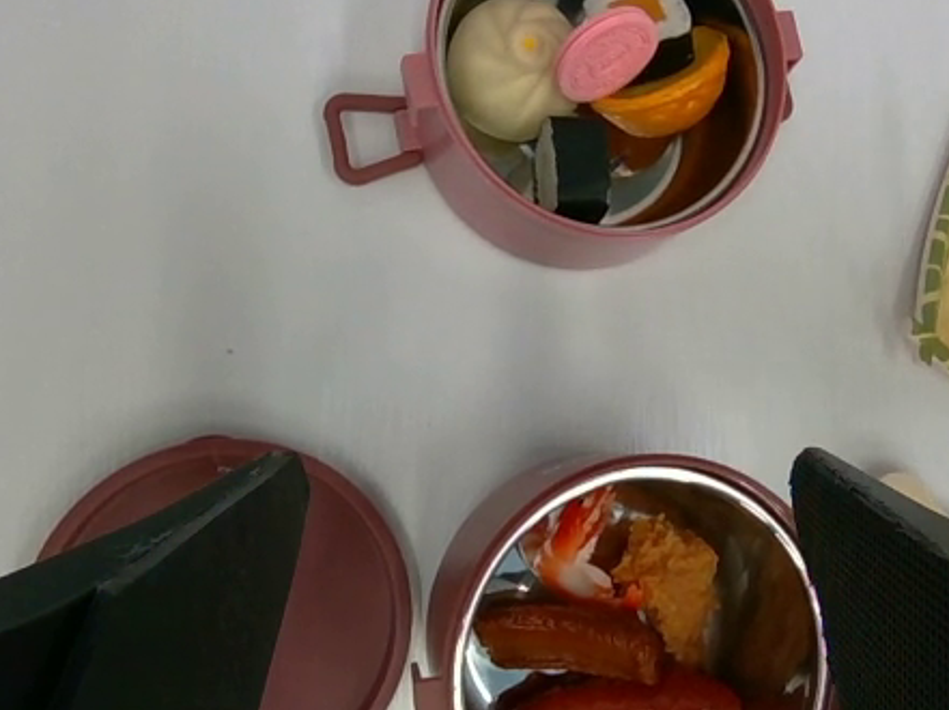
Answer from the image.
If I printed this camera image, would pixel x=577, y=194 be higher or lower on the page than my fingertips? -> Higher.
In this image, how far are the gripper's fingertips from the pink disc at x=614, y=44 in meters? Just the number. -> 0.231
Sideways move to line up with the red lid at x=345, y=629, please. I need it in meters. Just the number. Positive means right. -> -0.080
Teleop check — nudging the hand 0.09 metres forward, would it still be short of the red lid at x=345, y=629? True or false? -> False.
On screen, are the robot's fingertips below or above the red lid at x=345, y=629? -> Above.
